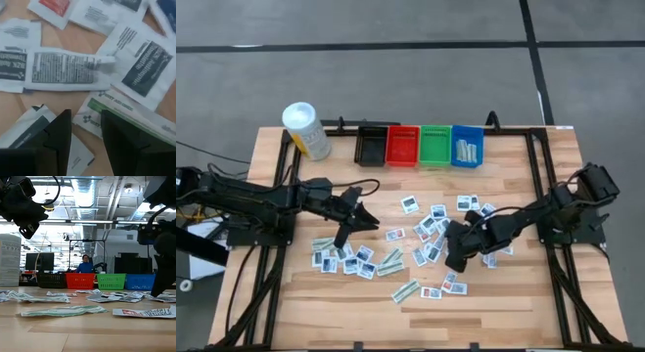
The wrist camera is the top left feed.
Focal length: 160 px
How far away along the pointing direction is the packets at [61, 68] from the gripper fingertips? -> 1.5 centimetres
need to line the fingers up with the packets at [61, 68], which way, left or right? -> left
